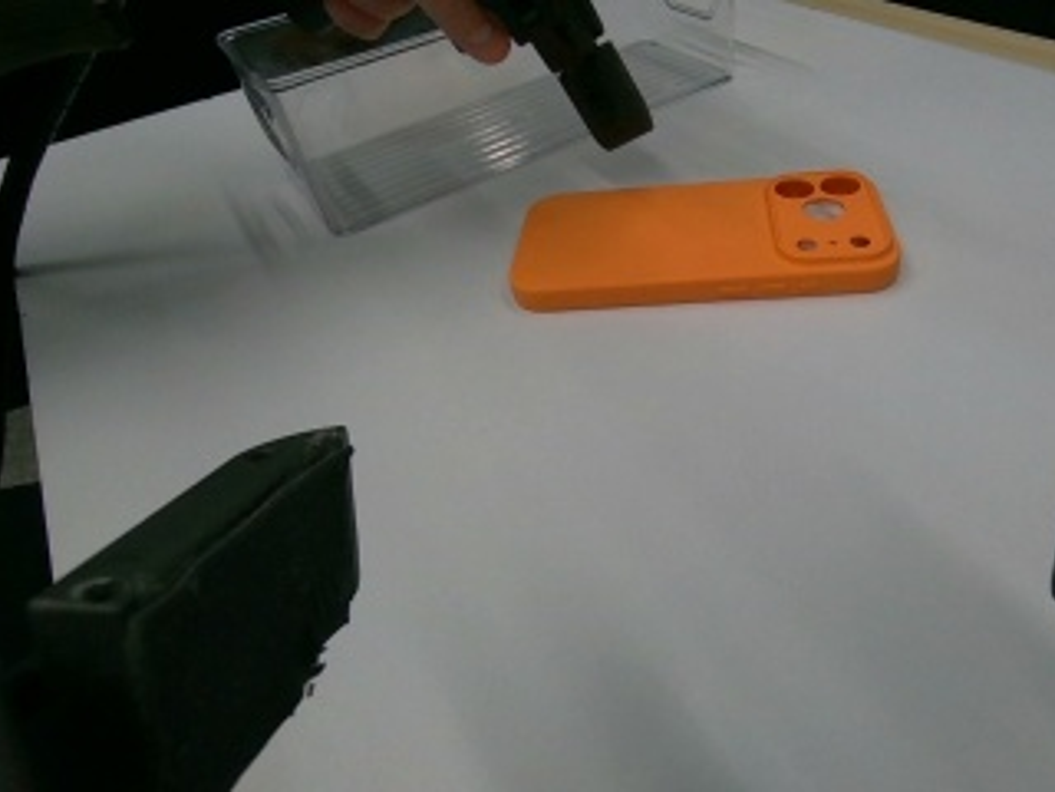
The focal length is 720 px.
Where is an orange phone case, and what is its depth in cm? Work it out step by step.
Pixel: (786, 235)
Endpoints: (517, 250), (892, 228)
Span in pixels = sqrt((892 - 517)^2 + (250 - 228)^2) = 376 px
Physical span ≈ 15.1 cm
Distance from the camera = focal length * physical span / span in pixels = 720 * 15.1 / 376 = 28.9 cm
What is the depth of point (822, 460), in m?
0.218
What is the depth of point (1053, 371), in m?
0.232
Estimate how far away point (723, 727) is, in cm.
16.5
